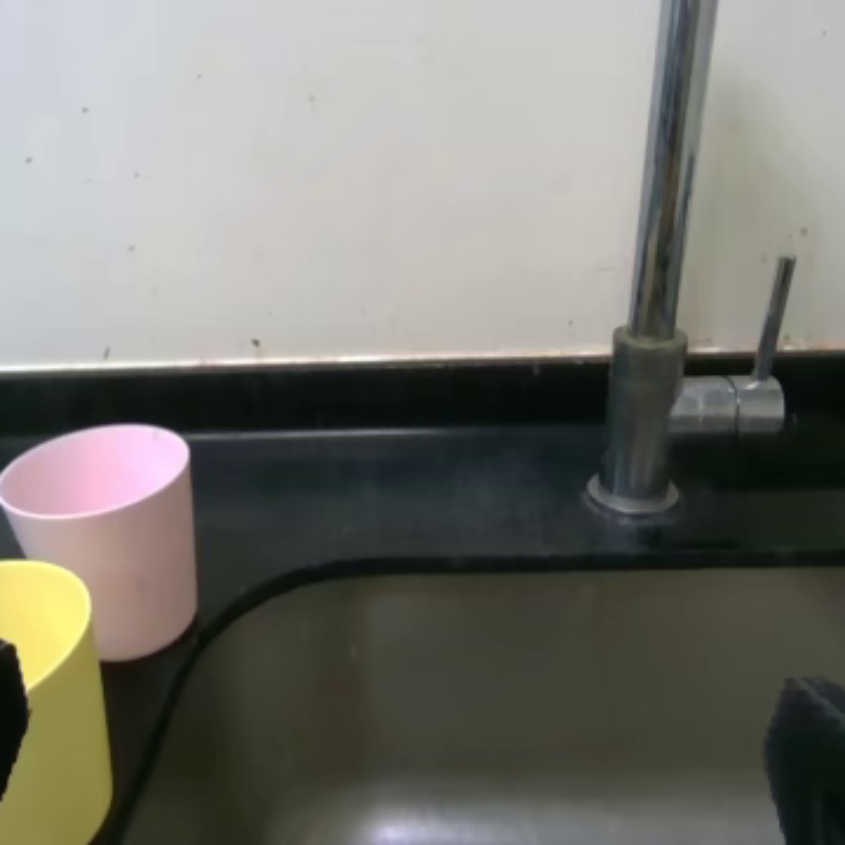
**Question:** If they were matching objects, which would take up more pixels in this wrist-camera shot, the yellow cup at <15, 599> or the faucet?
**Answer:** the yellow cup

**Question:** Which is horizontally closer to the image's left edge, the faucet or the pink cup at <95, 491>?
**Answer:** the pink cup

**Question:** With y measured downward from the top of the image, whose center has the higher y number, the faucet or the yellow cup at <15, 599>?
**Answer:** the yellow cup

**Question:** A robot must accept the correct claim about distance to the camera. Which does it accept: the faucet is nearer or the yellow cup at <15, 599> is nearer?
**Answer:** the yellow cup is nearer

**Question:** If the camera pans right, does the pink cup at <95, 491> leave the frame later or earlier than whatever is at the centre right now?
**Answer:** earlier

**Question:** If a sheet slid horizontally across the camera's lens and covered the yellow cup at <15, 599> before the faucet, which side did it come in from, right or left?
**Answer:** left

